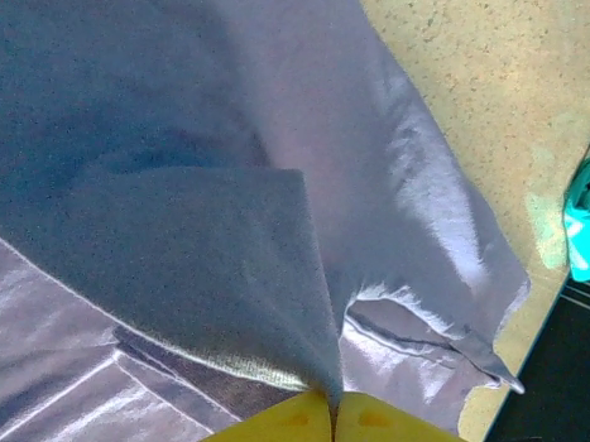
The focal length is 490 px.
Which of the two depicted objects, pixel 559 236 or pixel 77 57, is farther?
pixel 559 236

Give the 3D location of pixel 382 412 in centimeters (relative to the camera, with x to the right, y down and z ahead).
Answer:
(1.4, 3.2, 7.9)

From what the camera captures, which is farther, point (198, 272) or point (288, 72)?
point (288, 72)

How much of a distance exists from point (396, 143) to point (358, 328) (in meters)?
0.127

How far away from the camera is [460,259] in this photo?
38.8 centimetres

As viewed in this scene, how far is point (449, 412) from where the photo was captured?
1.644ft

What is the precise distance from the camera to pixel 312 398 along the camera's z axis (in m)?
0.085

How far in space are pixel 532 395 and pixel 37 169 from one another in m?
0.856

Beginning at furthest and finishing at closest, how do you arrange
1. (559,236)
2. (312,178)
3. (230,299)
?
(559,236) > (312,178) > (230,299)

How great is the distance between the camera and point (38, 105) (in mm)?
150

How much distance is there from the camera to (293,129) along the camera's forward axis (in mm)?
228

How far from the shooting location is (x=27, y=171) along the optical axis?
151 mm

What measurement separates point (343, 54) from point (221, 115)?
0.071 meters

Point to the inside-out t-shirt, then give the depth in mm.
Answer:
[177,190], 167 mm

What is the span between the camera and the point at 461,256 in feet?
1.273

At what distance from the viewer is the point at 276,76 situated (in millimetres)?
211

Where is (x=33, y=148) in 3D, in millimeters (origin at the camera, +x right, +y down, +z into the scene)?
(-77, -21, 151)

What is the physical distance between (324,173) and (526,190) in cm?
31.5
